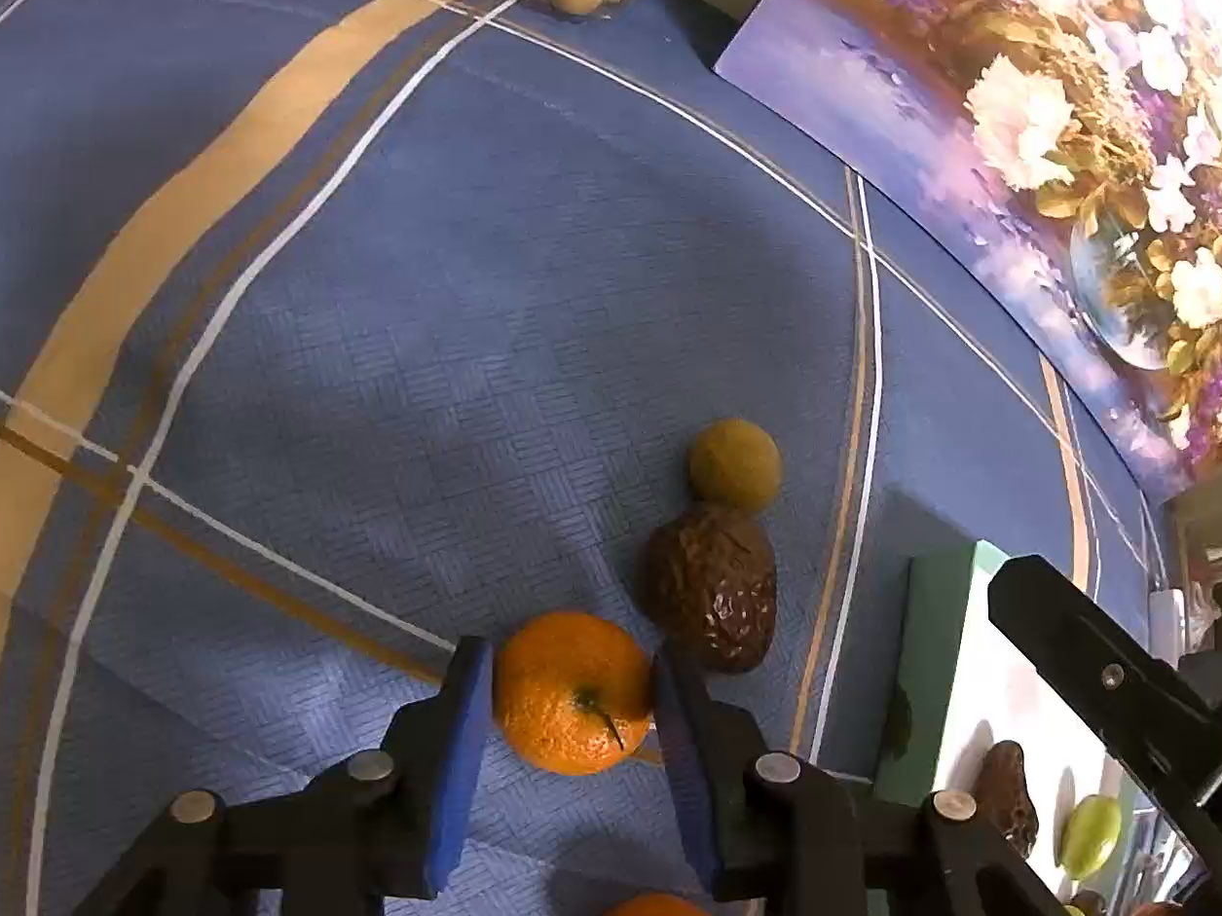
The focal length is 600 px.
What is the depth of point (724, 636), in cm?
13.5
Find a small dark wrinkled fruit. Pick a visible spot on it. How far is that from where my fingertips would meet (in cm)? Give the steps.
Where the fingertips would meet: at (563, 650), depth ≈ 13.1 cm
Small dark wrinkled fruit: at (710, 572), depth ≈ 13.3 cm
Ahead = object depth - fingertip depth = 13.3 - 13.1 = 0.2 cm
Right of the fingertips ≈ 3.3 cm
Down from the fingertips ≈ -1.7 cm
Straight-line distance = sqrt(ahead^2 + right^2 + down^2) = sqrt(0.2^2 + 3.3^2 + (-1.7)^2) = 3.7 cm
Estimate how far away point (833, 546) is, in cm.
18.0
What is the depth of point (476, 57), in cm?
18.0
